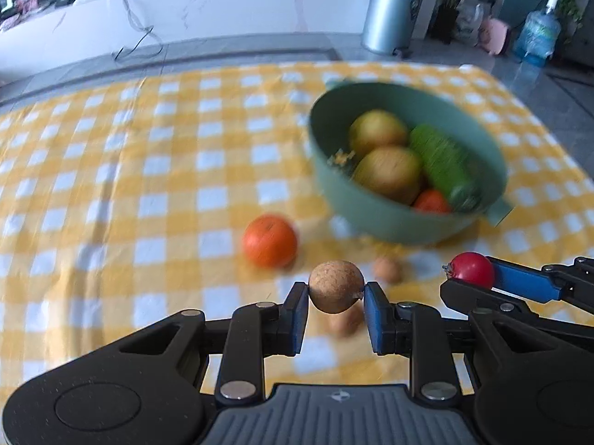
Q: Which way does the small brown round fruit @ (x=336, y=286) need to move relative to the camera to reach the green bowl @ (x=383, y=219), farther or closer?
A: farther
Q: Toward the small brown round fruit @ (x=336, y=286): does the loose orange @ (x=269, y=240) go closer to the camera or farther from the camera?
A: closer
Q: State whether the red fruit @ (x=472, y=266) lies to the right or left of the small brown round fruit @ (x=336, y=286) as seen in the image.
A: right
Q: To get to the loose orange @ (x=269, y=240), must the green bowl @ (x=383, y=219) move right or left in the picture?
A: left
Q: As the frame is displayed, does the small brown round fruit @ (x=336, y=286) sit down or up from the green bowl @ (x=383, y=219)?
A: down
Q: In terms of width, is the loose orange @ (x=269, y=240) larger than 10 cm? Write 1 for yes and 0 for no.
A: 0
